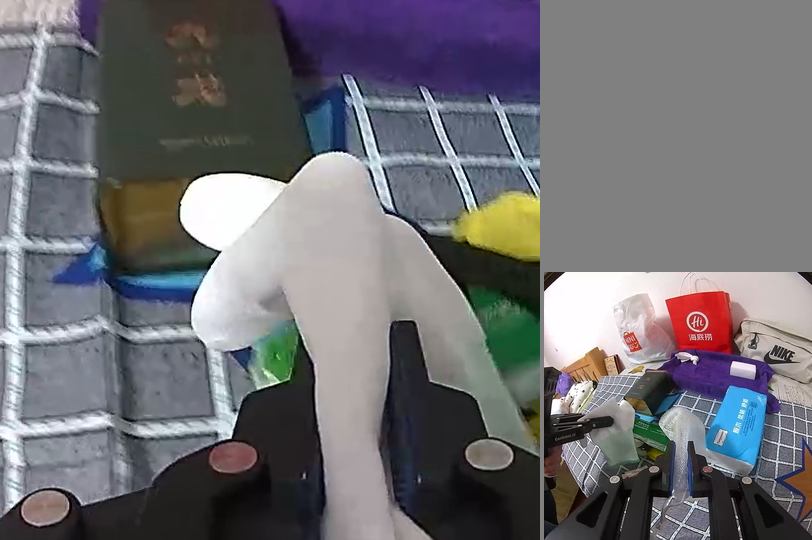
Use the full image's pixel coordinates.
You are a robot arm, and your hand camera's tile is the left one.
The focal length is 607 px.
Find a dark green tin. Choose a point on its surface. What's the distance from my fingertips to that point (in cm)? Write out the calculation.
Where the fingertips would meet: pixel (353, 343), depth ≈ 13.1 cm
Dark green tin: pixel (188, 102), depth ≈ 21.2 cm
Ahead = object depth − fingertip depth = 21.2 − 13.1 = 8.1 cm
Right of the fingertips ≈ -6.0 cm
Down from the fingertips ≈ -6.5 cm
Total distance = √(ahead² + right² + down²) = √(8.1² + (-6.0)² + (-6.5)²) = 12.0 cm
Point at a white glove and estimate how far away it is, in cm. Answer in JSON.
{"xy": [335, 278], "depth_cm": 10.8}
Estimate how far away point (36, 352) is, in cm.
19.9
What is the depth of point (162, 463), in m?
0.186
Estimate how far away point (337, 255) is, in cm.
11.0
